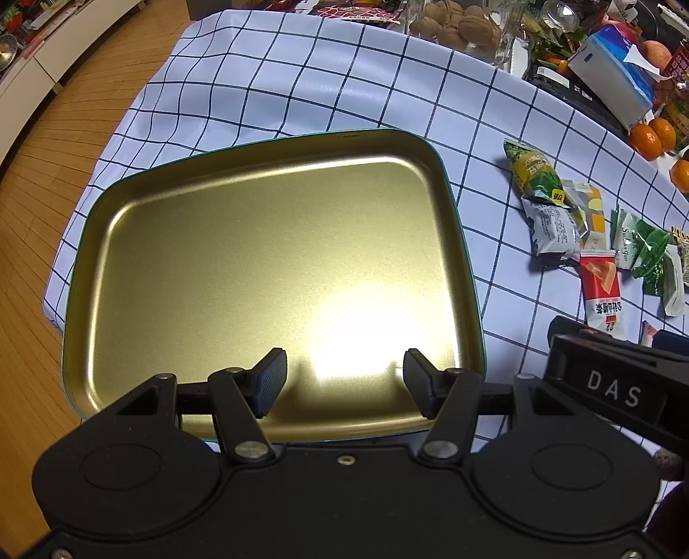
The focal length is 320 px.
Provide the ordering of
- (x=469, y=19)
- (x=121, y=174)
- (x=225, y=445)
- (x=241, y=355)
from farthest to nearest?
(x=121, y=174) > (x=469, y=19) > (x=241, y=355) > (x=225, y=445)

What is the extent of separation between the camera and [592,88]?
22.7cm

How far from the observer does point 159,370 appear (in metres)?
0.208

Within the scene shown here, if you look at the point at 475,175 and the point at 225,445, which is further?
the point at 475,175

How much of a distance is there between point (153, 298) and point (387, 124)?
0.800 ft

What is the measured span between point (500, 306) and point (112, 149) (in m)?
0.432

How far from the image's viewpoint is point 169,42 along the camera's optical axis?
2.467 ft

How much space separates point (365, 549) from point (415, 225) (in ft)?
0.716

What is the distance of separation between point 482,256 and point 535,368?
0.308ft

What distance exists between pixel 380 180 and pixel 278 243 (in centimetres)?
9.3

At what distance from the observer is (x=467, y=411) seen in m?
0.073

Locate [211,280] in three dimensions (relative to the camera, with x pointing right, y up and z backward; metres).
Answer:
(-0.103, 0.000, -0.227)

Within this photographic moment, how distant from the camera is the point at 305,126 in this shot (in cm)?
26.1

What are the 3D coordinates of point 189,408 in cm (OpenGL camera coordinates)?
(-5.0, -4.0, -8.7)

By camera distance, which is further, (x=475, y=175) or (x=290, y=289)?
(x=475, y=175)

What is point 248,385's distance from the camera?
10.1 cm

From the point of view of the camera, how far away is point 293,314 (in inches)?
8.58

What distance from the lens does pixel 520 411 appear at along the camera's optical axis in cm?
6.9

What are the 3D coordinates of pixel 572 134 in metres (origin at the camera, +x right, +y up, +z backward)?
(0.208, 0.135, -0.222)

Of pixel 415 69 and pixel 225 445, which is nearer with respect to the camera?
pixel 225 445

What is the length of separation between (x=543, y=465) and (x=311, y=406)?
0.170 meters

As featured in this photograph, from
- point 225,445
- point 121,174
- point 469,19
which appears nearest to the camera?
point 225,445

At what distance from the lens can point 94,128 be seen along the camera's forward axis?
0.668 metres
